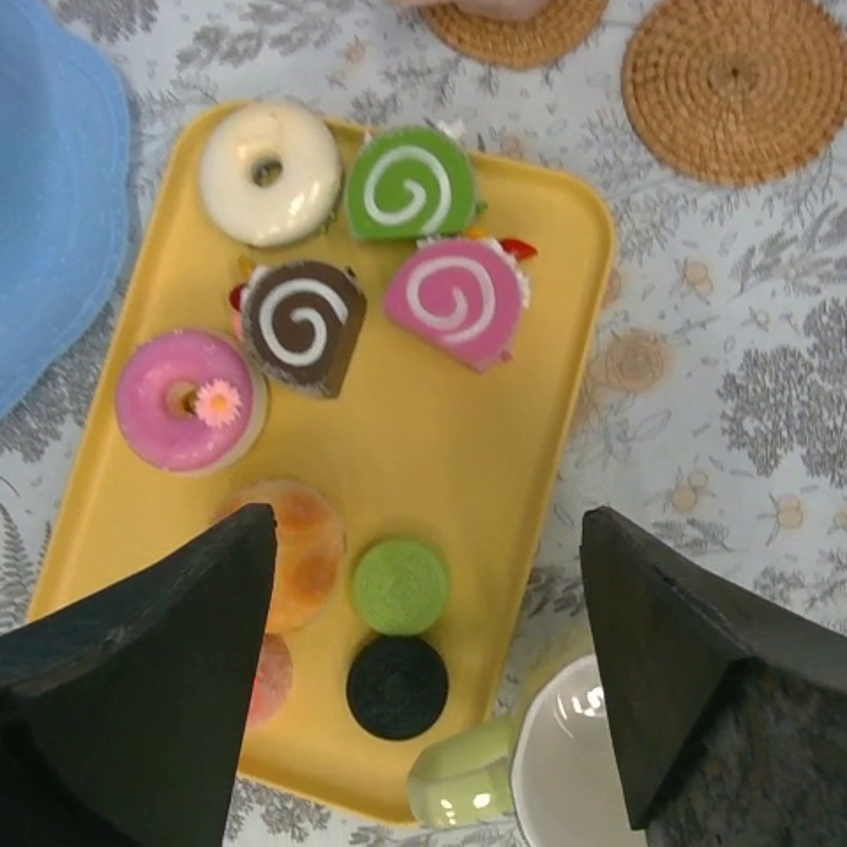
Query: Relative to the gripper's fingertips, what are the x, y and z of the green roll? Camera axes x right, y up, z backward; units cm.
Result: (-1.3, -5.0, -19.7)
